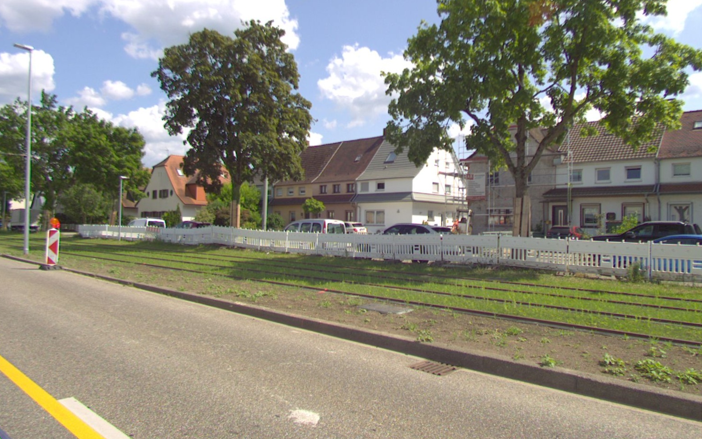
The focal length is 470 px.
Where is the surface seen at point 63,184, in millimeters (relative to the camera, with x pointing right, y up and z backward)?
(-31146, 3748, -53186)

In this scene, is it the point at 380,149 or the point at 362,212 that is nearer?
the point at 362,212

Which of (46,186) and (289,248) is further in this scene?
(46,186)

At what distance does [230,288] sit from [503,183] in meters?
27.5

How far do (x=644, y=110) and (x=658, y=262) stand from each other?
18.2 ft

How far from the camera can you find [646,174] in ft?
92.3

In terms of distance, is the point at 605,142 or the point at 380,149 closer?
the point at 605,142

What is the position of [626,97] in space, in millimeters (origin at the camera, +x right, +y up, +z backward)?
(9576, 4109, -15904)

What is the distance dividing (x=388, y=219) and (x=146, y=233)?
19.4 metres

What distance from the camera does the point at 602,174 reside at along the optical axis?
104ft

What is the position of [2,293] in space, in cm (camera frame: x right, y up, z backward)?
(-700, -144, -999)

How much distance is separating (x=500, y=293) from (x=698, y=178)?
23.2m

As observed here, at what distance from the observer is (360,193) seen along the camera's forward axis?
4443cm

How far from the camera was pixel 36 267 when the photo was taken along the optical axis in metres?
16.3

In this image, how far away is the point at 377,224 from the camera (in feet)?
142

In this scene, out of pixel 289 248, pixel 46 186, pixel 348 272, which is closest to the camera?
pixel 348 272

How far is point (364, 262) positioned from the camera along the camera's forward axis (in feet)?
61.8

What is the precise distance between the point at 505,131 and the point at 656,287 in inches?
353

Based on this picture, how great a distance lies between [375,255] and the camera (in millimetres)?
18821

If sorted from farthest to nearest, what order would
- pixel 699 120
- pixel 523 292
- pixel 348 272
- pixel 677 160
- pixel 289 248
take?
pixel 699 120
pixel 677 160
pixel 289 248
pixel 348 272
pixel 523 292

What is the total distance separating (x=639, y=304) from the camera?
9.40 m

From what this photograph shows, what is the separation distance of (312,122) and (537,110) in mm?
14078

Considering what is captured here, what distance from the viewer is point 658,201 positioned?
90.6 feet
